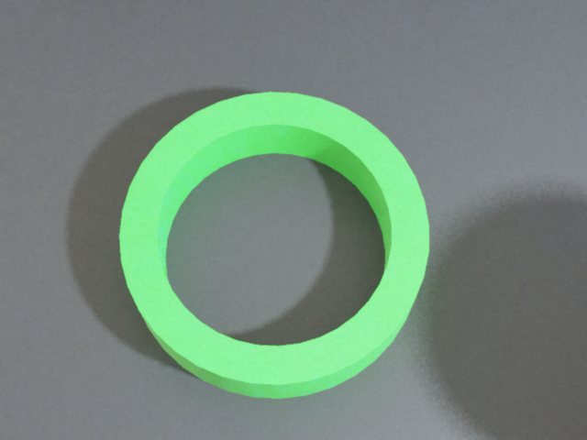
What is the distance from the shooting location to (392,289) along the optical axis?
1.074ft

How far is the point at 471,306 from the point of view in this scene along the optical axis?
350mm

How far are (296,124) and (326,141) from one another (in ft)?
0.040

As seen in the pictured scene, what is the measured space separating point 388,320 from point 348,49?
112 mm

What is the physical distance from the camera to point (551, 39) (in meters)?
0.385

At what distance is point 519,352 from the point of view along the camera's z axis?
0.345 metres

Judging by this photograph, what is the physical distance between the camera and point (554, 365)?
13.53 inches

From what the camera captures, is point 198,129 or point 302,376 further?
point 198,129

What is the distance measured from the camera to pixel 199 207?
362mm

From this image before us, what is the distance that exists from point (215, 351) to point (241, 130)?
76mm

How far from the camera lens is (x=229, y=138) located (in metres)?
0.350

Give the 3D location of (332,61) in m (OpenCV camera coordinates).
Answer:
(0.014, -0.059, 0.382)

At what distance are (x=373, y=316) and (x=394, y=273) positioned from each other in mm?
16

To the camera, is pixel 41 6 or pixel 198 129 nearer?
pixel 198 129

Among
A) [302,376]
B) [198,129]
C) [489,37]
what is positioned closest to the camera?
[302,376]

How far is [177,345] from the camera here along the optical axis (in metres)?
0.321

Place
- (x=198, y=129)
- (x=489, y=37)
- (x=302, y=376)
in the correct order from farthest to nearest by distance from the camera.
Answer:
1. (x=489, y=37)
2. (x=198, y=129)
3. (x=302, y=376)

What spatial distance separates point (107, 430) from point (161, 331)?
4.1 centimetres

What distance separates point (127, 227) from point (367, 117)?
98 millimetres

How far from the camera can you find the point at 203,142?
1.129 ft

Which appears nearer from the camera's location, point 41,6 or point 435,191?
point 435,191

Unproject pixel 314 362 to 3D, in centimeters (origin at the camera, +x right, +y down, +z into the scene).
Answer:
(0.6, 4.4, 31.9)

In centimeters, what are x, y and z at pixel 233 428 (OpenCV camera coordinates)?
(-2.0, 6.8, 33.6)
